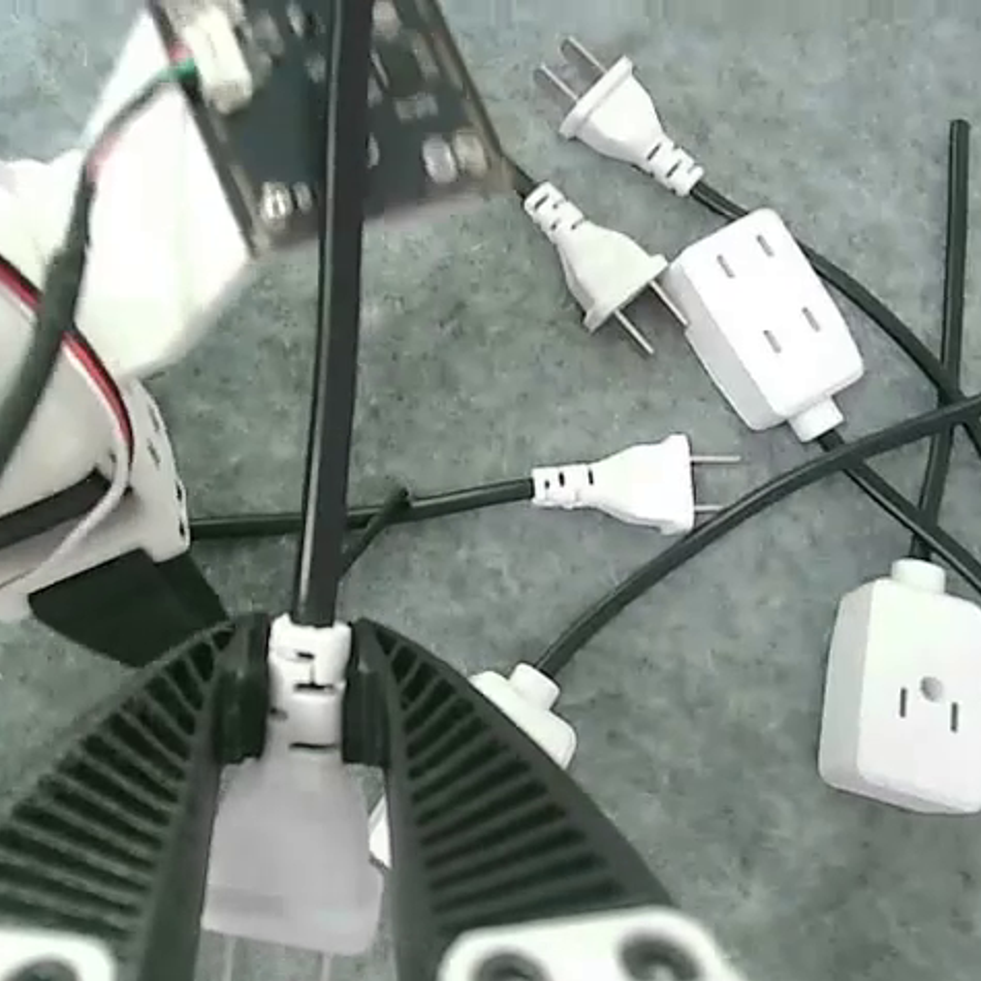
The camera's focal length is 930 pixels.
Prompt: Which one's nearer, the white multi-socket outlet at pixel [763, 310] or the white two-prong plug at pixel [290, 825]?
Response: The white two-prong plug sits closer.

